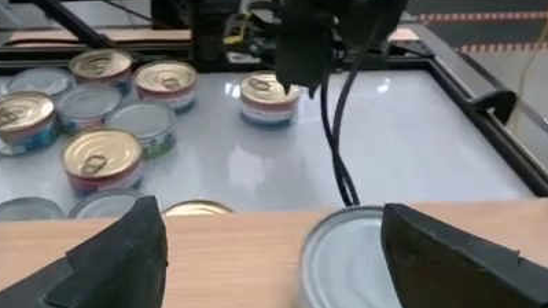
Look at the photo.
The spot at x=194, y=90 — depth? 63 centimeters
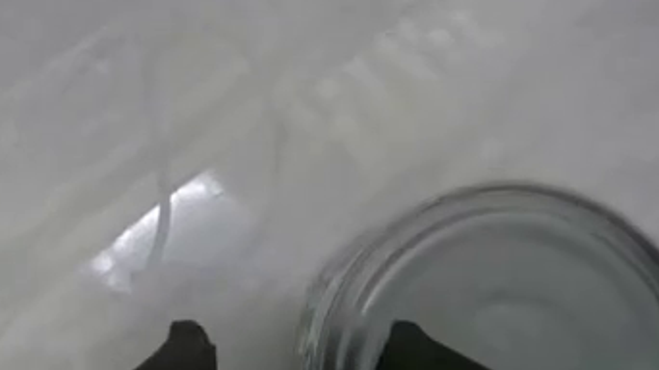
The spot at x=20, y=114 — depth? 14 centimeters
